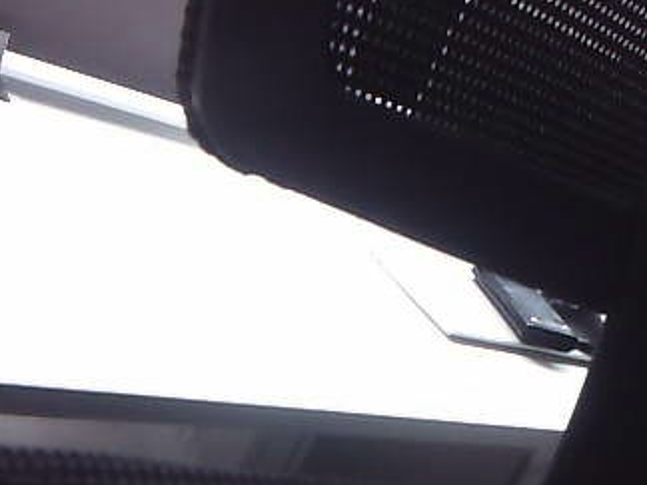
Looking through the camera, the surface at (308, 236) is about 1.16 metres away.
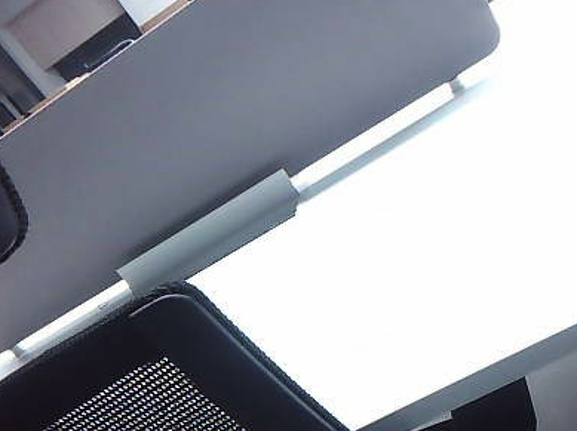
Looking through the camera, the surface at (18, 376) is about 0.39 metres away.
